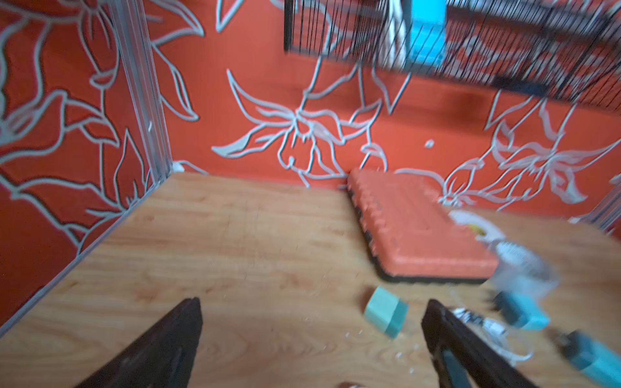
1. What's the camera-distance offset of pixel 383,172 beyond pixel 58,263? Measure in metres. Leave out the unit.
0.205
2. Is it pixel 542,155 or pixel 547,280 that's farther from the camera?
pixel 542,155
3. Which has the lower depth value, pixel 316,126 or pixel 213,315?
pixel 213,315
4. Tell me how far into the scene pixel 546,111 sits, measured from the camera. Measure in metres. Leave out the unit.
0.491
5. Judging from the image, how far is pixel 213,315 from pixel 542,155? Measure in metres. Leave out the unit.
0.781
